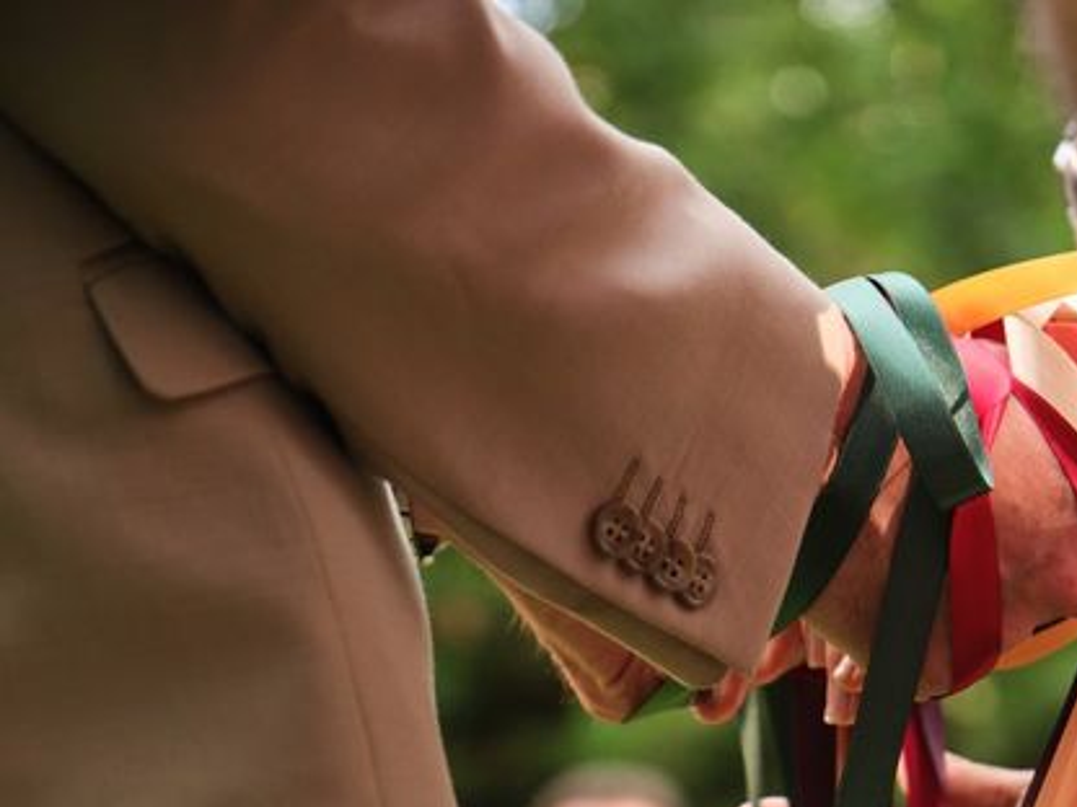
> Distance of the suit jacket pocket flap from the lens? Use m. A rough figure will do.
1.8
